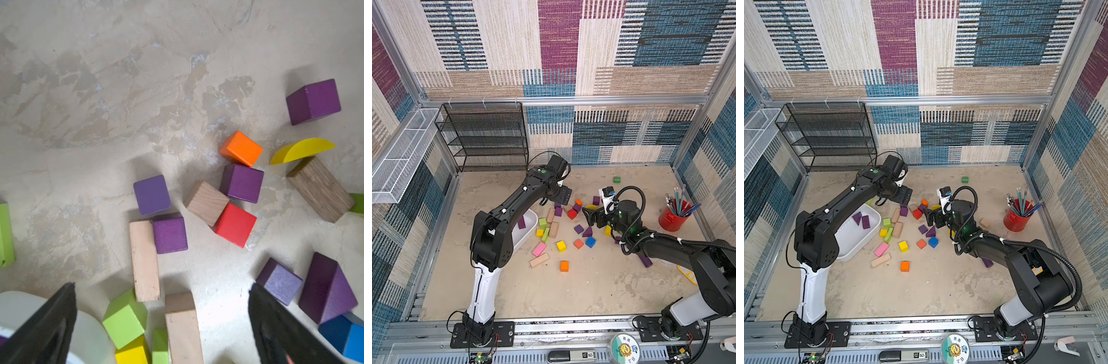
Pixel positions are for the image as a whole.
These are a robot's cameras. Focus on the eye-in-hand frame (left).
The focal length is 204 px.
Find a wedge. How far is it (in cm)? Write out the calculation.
Pixel: (326, 287)
Edges: (300, 297), (344, 275)
Apparent size = √((344 - 300)² + (297 - 275)²) = 49 px
Real size ≈ 4.6 cm
Depth = focal length × real size / apparent size = 204 × 4.6 / 49 = 19.2 cm
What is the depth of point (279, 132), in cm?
21.0
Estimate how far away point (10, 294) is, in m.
0.200
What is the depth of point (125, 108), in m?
0.212
